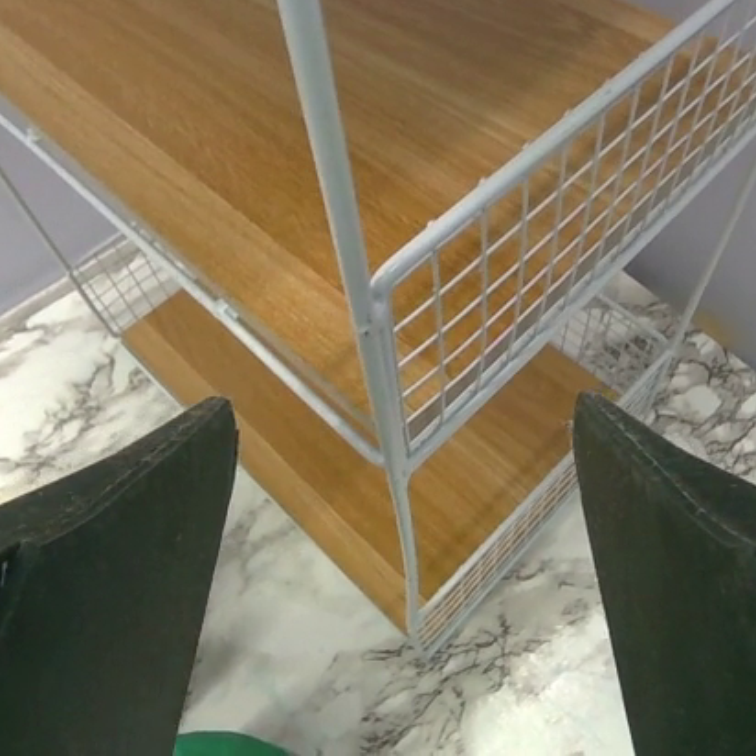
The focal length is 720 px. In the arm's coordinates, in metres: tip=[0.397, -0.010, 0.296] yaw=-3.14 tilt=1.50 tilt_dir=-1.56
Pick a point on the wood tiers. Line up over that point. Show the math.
Wood tiers: pixel (261, 114)
Spot straight below the gripper: (401, 414)
Error right in the picture ≈ -0.053 m
Error up in the picture ≈ 0.130 m
Picture right, in the arm's axes = (cos(yaw), sin(yaw)) = (cos(-3.14), sin(-3.14)) = (-1.000, -0.002)
Picture up, in the arm's axes = (-sin(yaw), cos(yaw)) = (0.002, -1.000)
Move = error right × picture right + error up × picture up = -0.053 × (-1.000, -0.002) + 0.130 × (0.002, -1.000) = (0.053, -0.130) m
Target = tip + move = (0.397, -0.010) + (0.053, -0.130) = (0.450, -0.140) m
Length of the move = √(0.053² + (-0.130)²) = 0.140 m
Lined up already (within 0.02 m)? 0.140 ≥ 0.02, so no
